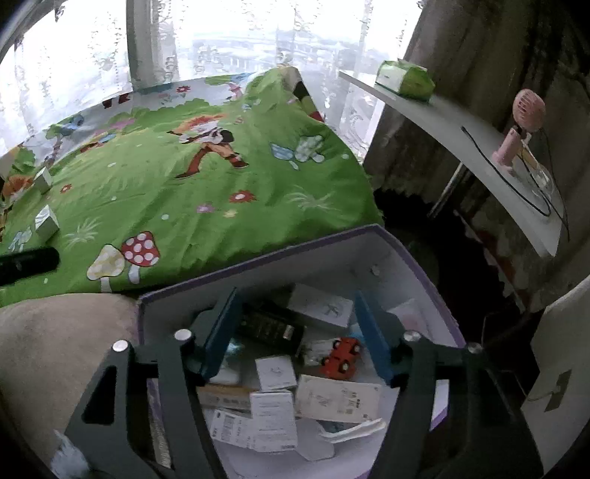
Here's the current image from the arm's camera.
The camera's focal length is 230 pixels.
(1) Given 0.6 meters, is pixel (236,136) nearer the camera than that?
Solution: Yes
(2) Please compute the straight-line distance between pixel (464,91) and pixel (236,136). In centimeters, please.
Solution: About 97.0 centimeters apart.
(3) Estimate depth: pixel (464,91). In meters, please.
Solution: About 0.624 meters from the camera.
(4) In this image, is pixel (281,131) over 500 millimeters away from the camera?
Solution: No
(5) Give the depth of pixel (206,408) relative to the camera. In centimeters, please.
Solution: 20.8 centimeters, roughly.
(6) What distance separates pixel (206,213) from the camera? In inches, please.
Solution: Somewhere near 10.7 inches.
